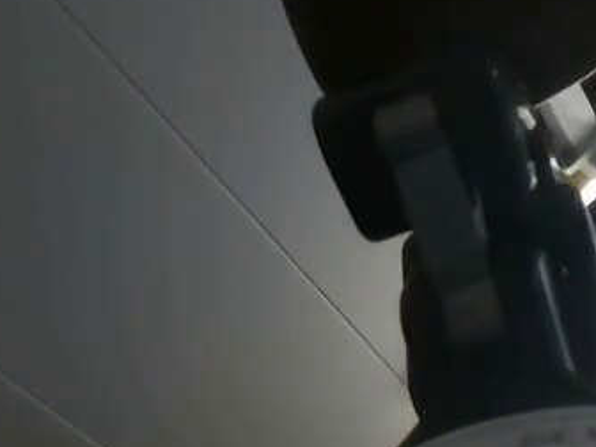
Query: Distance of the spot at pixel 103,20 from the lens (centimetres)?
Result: 144.4 centimetres
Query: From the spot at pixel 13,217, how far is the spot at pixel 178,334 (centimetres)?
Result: 34.0 centimetres
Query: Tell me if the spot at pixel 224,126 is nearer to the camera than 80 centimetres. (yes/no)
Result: No
